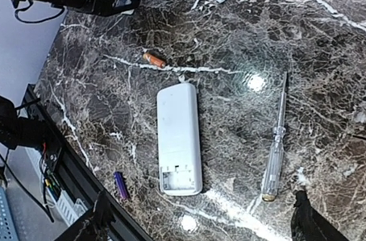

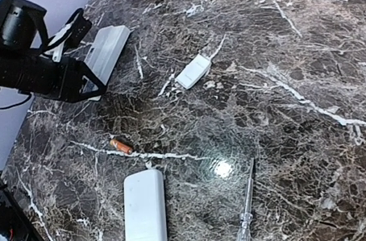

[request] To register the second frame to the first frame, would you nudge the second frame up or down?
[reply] up
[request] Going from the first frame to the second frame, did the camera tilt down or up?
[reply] up
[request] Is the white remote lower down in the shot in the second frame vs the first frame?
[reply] yes
